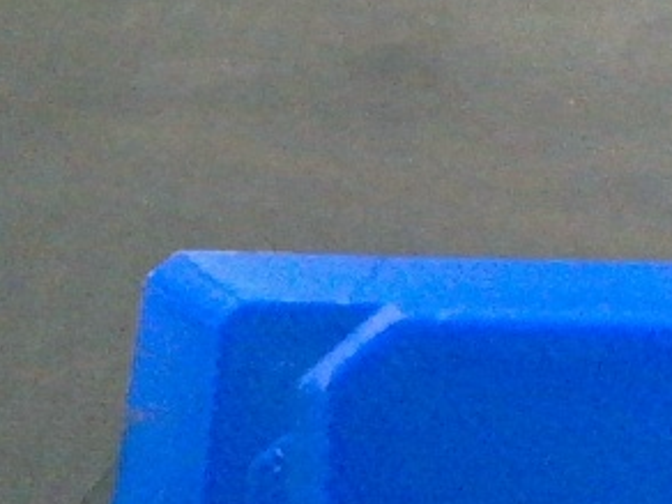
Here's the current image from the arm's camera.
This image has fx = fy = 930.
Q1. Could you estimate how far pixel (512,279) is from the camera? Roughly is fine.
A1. 7 centimetres

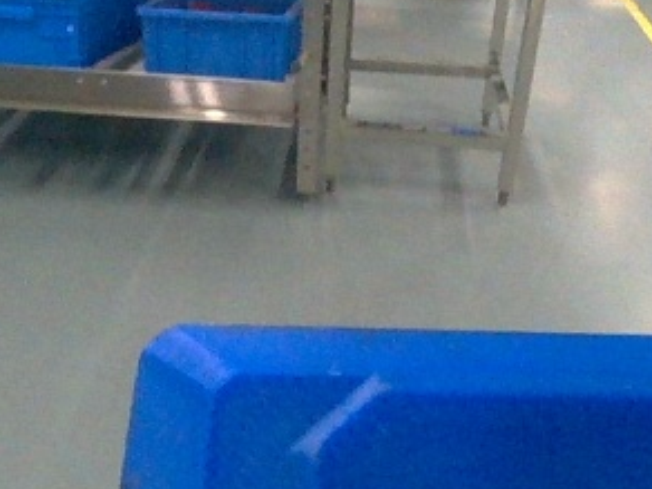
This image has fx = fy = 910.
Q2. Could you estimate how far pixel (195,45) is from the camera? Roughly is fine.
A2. 212 centimetres

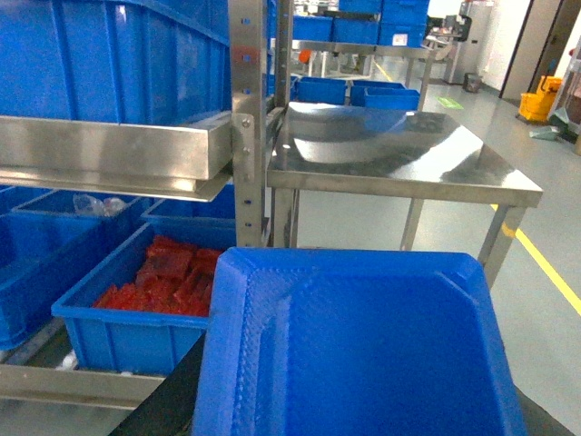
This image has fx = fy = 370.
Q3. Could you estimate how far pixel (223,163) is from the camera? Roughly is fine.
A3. 58 centimetres

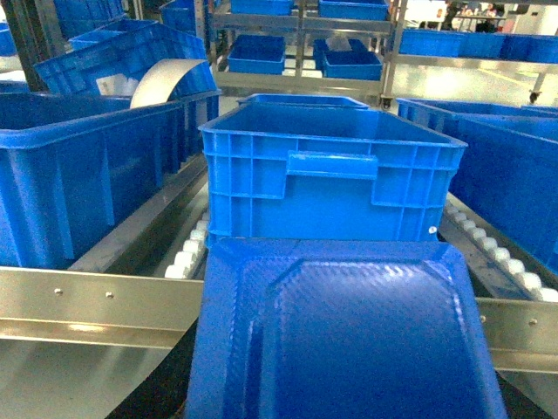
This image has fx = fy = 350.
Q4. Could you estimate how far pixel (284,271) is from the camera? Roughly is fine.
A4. 8 centimetres

